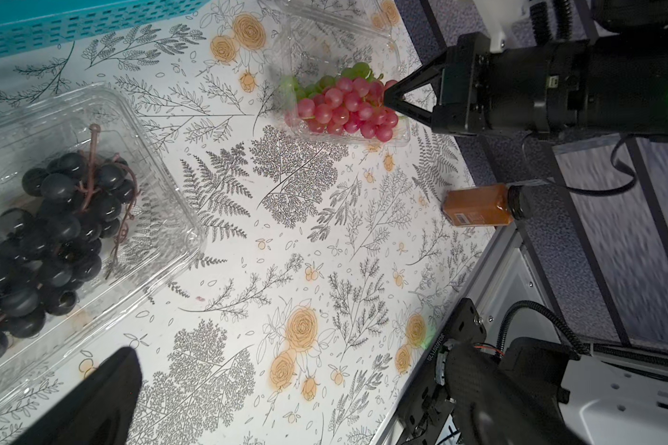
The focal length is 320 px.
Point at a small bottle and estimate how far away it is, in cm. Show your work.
Pixel: (495, 204)
Endpoints: (483, 187), (488, 225)
Size in pixels = sqrt((488 - 483)**2 + (225 - 187)**2) = 38 px
Real size ~ 5.0 cm
Distance from the camera = focal length * real size / size in pixels = 320 * 5.0 / 38 = 42.1 cm
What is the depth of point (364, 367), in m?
0.369
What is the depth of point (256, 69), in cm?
35.1
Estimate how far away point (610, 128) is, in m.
0.192
